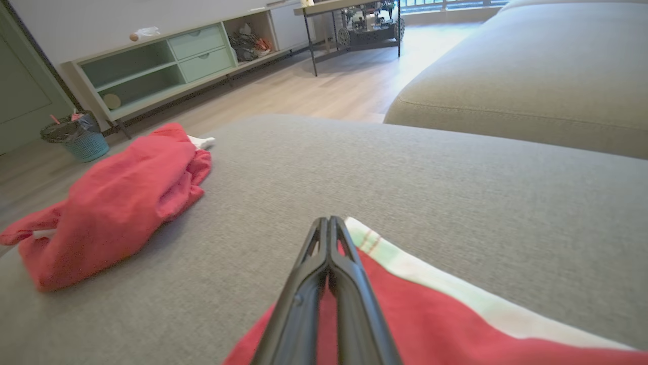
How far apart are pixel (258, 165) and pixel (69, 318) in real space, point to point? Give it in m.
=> Close to 0.200 m.
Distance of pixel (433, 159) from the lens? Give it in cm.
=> The camera is 23.2 cm from pixel (433, 159).
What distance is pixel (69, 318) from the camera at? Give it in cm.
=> About 17.3 cm from the camera.
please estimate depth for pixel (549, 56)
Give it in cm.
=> 44.5 cm or so.
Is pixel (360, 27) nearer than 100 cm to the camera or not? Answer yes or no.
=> no
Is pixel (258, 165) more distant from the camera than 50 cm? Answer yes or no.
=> no
